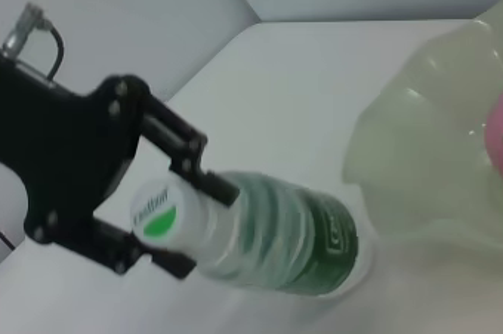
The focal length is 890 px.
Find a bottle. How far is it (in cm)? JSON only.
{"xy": [277, 237], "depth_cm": 45.4}
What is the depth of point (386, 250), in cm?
53.7
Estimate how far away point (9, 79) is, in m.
0.402
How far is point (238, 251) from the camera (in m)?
0.441
